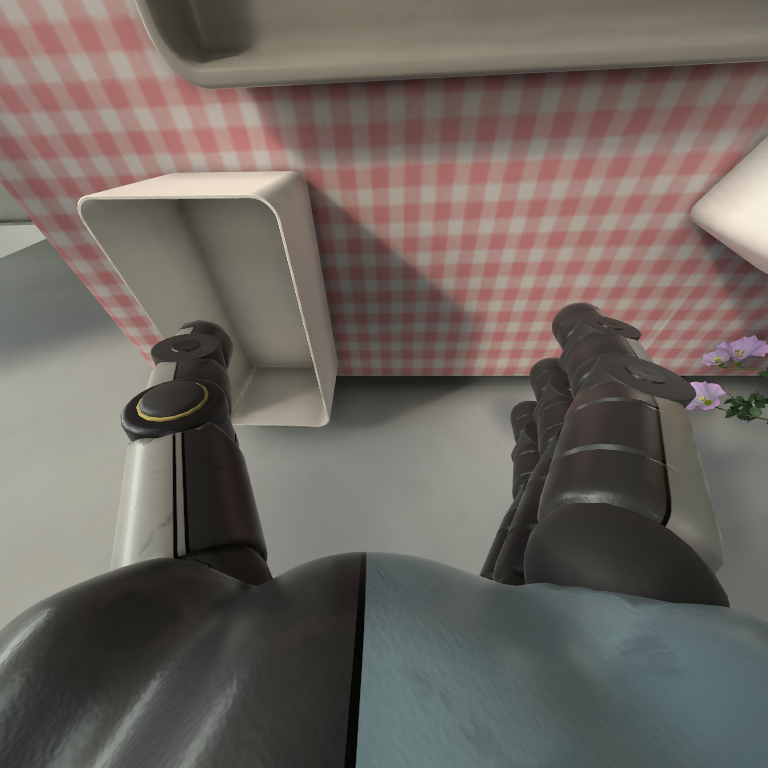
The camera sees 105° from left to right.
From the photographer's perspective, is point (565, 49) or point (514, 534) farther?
point (565, 49)

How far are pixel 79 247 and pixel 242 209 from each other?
0.178 meters

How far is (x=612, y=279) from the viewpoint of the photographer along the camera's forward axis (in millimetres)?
291

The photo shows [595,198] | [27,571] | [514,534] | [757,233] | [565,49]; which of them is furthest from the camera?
[27,571]

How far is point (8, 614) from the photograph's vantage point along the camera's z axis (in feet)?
0.795

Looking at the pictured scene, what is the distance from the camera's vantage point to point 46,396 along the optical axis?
423 millimetres

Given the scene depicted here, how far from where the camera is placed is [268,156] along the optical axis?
231 mm

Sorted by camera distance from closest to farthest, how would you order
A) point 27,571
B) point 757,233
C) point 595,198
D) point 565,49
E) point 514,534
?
point 514,534
point 565,49
point 757,233
point 595,198
point 27,571

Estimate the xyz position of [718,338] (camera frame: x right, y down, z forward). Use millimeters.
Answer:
(384, -52, 335)

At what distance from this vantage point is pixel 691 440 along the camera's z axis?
6.1 centimetres

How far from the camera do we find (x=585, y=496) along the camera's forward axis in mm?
51

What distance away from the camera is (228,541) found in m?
0.064

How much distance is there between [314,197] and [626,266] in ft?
0.978

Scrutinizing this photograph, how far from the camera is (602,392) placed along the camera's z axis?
0.250ft

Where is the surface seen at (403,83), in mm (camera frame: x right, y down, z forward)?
(13, -205, 199)

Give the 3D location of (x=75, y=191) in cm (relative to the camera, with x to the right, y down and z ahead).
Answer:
(-26.7, -16.7, 25.3)

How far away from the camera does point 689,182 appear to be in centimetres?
23.3

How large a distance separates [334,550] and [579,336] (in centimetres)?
26.0

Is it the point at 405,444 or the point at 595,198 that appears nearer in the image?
the point at 595,198

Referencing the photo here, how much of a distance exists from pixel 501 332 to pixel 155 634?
14.10 inches

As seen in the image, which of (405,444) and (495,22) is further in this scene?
(405,444)

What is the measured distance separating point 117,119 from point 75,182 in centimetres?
7.4

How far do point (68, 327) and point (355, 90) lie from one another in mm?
682
